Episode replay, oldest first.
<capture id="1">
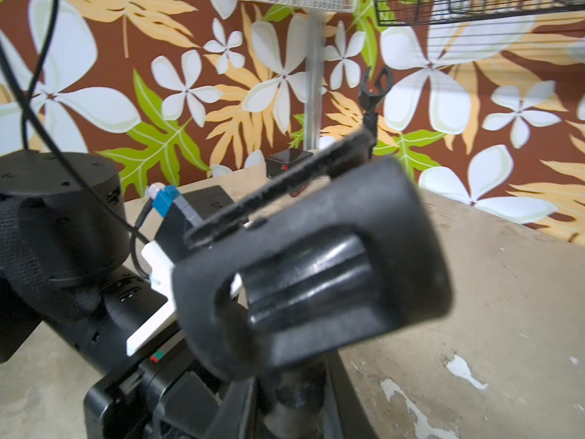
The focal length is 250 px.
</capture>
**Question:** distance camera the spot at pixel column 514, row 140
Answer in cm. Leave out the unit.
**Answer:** 43.8

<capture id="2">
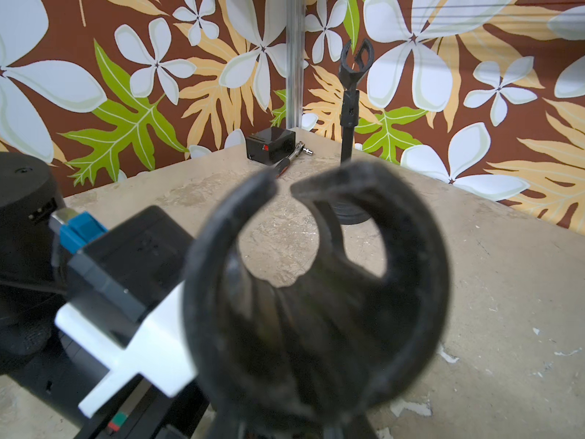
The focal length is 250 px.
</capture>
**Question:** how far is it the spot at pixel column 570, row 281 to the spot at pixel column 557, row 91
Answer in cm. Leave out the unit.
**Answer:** 26.0

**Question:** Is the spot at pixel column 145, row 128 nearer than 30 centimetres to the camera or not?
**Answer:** No

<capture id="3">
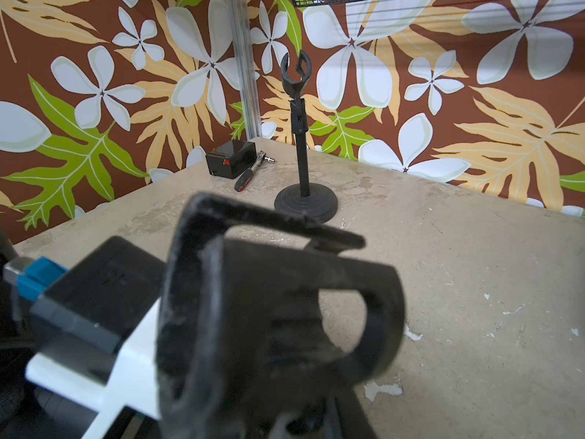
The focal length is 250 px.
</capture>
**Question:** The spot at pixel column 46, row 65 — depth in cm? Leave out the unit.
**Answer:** 40.6

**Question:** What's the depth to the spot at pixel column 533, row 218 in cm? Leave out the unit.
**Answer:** 38.8

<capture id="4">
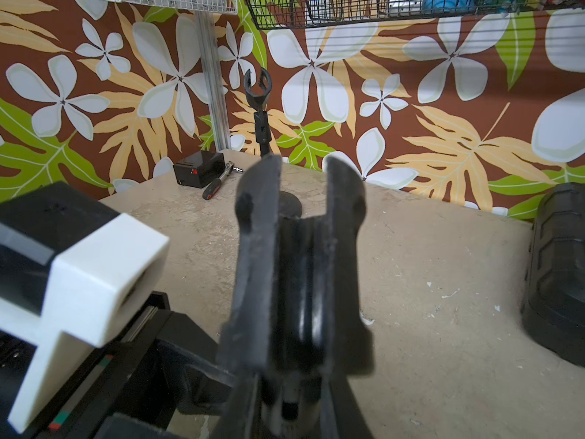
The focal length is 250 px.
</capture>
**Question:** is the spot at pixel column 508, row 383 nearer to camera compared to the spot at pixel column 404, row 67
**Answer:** Yes

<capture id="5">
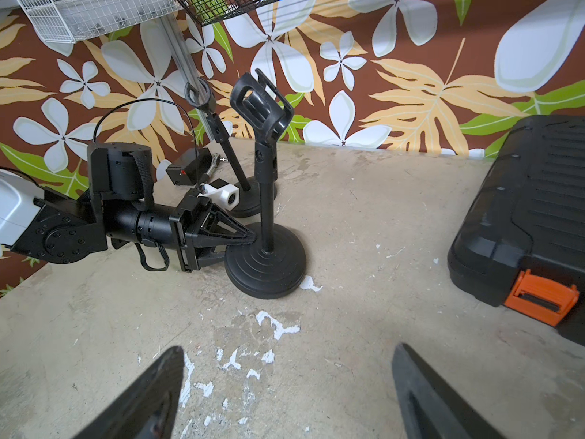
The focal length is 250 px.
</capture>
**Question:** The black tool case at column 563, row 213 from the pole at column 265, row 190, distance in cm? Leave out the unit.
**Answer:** 28.2

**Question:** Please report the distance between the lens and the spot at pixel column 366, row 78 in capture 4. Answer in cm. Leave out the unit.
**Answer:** 51.1

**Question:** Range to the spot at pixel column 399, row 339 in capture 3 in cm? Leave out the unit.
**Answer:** 6.2

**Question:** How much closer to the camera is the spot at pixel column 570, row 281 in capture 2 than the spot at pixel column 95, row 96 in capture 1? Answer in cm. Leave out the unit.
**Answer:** 13.5

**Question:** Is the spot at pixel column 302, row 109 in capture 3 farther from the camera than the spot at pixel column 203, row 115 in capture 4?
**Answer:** No

